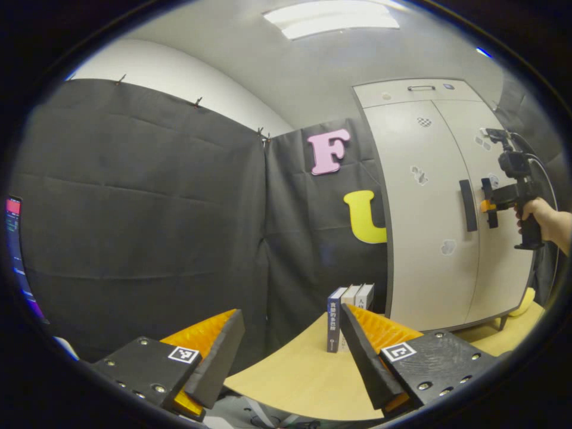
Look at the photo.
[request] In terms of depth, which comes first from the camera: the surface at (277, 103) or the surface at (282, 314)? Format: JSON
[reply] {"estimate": "surface at (282, 314)"}
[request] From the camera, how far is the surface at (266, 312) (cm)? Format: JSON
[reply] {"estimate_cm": 109.5}
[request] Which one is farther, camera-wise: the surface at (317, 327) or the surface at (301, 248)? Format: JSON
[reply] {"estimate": "surface at (301, 248)"}
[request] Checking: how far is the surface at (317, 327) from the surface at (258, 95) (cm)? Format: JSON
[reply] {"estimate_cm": 279.2}
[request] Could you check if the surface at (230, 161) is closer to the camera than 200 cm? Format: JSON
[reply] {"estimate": true}
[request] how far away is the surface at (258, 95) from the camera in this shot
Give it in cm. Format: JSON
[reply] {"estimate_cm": 207.0}
